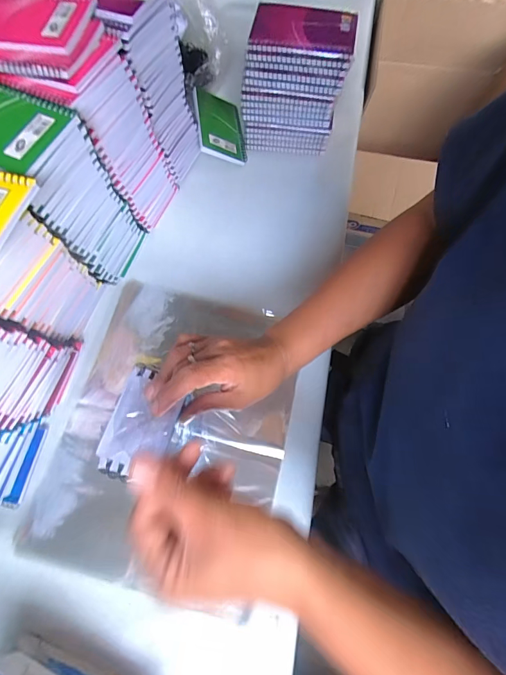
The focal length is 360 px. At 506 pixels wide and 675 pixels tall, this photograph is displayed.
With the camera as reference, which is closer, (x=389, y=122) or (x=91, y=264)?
(x=91, y=264)

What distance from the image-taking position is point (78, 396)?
0.449 metres

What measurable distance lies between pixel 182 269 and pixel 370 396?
0.299 meters

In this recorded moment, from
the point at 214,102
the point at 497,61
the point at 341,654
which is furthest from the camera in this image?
the point at 497,61

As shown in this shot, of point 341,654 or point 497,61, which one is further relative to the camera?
point 497,61

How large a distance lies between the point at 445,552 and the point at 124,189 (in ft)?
1.519

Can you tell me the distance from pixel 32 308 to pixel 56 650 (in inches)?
13.22

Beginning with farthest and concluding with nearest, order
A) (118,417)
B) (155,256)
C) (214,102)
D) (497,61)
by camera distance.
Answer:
(497,61), (214,102), (155,256), (118,417)

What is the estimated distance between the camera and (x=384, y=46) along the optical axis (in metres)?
0.755

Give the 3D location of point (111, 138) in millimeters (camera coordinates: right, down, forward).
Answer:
(-155, -218, 366)

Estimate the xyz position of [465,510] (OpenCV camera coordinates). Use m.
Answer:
(0.114, 0.092, 0.213)

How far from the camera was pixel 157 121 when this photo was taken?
0.444m

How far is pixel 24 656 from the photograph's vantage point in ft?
1.124

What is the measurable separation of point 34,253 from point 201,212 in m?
0.290

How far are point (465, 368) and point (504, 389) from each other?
0.078 feet

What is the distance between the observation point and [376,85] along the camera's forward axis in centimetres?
83.4

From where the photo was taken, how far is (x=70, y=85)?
303 mm

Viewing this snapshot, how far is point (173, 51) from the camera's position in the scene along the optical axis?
40.9 centimetres

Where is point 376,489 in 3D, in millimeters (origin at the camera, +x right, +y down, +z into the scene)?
(103, 127, 324)

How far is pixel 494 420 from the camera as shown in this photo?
207 millimetres

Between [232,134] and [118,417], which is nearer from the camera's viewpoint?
[118,417]

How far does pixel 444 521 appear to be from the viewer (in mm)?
227

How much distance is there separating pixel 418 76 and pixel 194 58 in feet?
1.746
